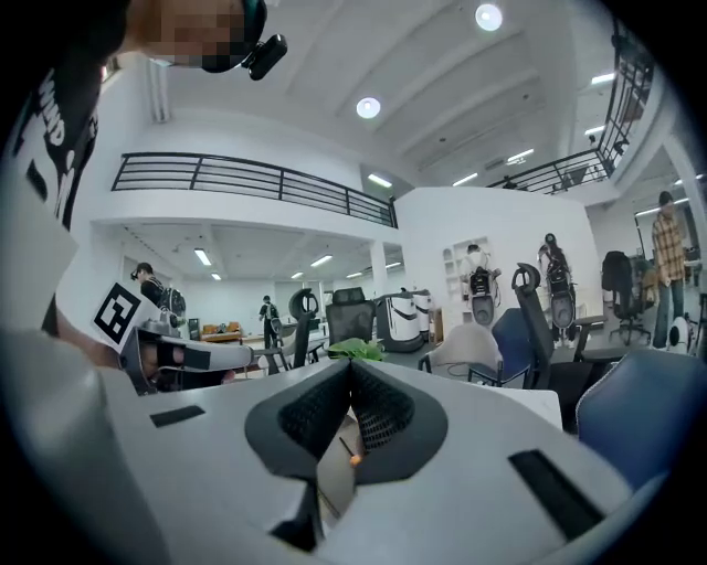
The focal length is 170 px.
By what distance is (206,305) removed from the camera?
5.123m

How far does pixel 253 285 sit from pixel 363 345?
7.134 m

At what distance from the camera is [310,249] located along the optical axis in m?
4.443

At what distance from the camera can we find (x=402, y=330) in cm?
266.5

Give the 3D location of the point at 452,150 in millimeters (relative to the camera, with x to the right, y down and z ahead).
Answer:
(3364, -4416, 4366)

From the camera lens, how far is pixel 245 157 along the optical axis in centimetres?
234.1

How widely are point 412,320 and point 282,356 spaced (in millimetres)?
2133

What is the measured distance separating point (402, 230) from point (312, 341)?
10.832ft

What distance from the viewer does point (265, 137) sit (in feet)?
8.496

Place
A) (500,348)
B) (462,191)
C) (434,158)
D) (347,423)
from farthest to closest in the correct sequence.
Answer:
(434,158), (462,191), (500,348), (347,423)

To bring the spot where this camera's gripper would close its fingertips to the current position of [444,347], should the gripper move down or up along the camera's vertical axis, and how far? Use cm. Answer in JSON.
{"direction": "down", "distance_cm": 42.2}

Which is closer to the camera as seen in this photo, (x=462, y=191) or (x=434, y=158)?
(x=462, y=191)

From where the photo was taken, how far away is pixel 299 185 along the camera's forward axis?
291.6 cm

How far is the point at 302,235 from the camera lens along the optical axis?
344.0 cm

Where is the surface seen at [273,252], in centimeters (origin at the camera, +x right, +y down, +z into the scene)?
(-219.0, -72.4, 420.1)

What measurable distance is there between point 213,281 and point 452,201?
8.135 meters

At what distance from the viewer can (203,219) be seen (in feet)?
5.816

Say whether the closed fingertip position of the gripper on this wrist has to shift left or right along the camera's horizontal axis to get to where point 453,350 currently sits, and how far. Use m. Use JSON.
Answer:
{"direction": "right", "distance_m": 0.686}

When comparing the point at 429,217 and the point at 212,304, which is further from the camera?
the point at 212,304

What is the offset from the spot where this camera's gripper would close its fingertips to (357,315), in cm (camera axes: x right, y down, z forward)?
(3.6, 30.3, 149.6)

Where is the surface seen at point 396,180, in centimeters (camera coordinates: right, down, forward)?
(143.2, -339.7, 514.3)

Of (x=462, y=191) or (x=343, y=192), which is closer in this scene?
(x=462, y=191)

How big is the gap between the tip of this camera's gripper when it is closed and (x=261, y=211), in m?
2.799

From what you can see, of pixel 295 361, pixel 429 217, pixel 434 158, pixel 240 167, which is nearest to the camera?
pixel 295 361

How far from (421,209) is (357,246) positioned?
197.1cm

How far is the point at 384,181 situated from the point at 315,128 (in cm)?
292.7

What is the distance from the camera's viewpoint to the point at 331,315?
166.2 centimetres
